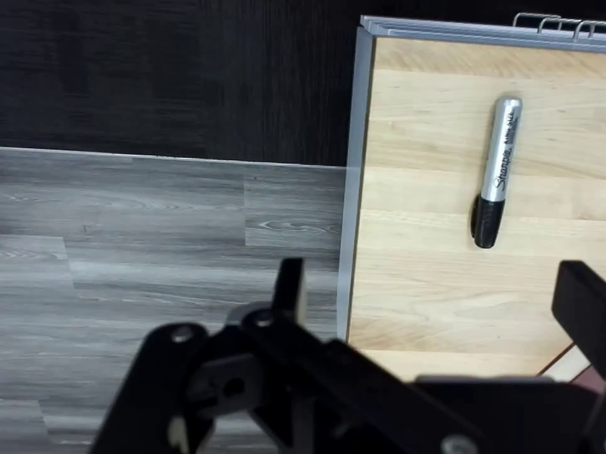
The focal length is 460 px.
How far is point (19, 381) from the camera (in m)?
1.617
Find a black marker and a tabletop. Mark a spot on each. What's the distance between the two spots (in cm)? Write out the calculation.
Black marker: pixel (496, 173), depth: about 40.4 cm
Tabletop: pixel (601, 207), depth: about 44.4 cm
Difference across the image: about 11.7 cm
Depth difference = 44.4 - 40.4 = 4.0 cm
Straight-line distance = sqrt(difference across the image^2 + depth difference^2) = sqrt(11.7^2 + 4.0^2) = 12.4 cm
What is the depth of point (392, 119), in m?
0.401
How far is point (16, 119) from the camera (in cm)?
120.9
